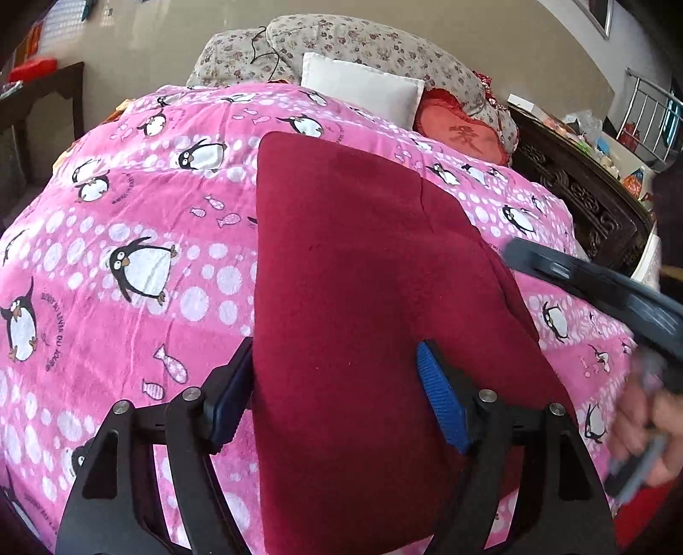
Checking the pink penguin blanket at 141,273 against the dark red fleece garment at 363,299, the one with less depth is the dark red fleece garment.
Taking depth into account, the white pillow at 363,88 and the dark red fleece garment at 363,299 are 791 mm apart.
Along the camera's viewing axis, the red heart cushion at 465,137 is 730 mm out.
